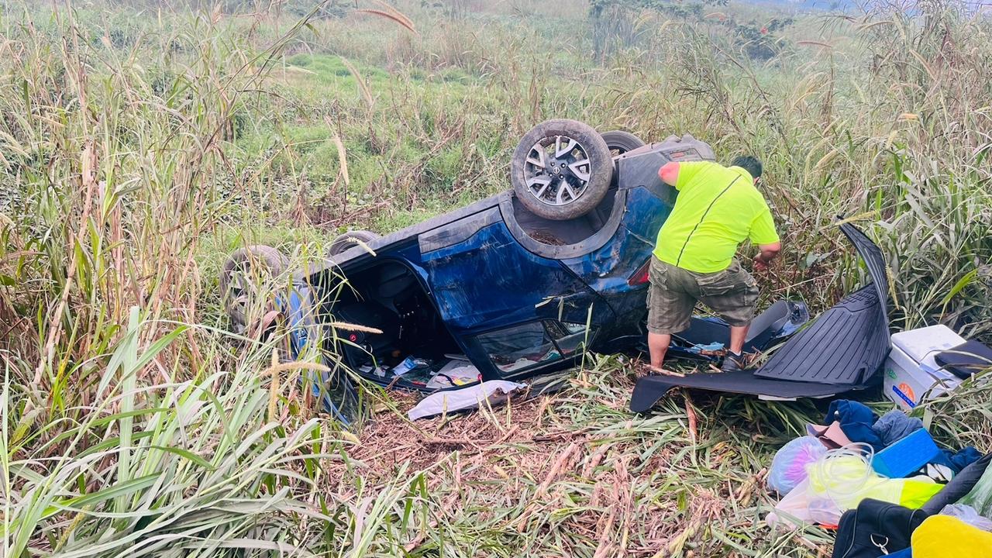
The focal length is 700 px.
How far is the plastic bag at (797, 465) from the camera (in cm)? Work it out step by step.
Endpoints: (815, 437), (769, 490)
Real span ≈ 30.3 cm
Span in pixels = √((815 − 769)² + (490 − 437)²) = 70 px
Depth = focal length × real span / span in pixels = 700 × 30.3 / 70 = 303.0 cm
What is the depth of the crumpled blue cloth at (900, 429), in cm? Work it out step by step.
Endpoints: (881, 441), (921, 420)
Real span ≈ 19.3 cm
Span in pixels = √((921 − 881)² + (441 − 420)²) = 45 px
Depth = focal length × real span / span in pixels = 700 × 19.3 / 45 = 300.2 cm
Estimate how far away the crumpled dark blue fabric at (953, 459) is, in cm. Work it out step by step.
Endpoints: (931, 461), (982, 456)
Real span ≈ 20.1 cm
Span in pixels = √((982 − 931)² + (461 − 456)²) = 51 px
Depth = focal length × real span / span in pixels = 700 × 20.1 / 51 = 275.9 cm
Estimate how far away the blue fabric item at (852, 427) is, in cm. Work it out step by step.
Endpoints: (823, 420), (884, 445)
Real span ≈ 28.5 cm
Span in pixels = √((884 − 823)² + (445 − 420)²) = 66 px
Depth = focal length × real span / span in pixels = 700 × 28.5 / 66 = 302.3 cm
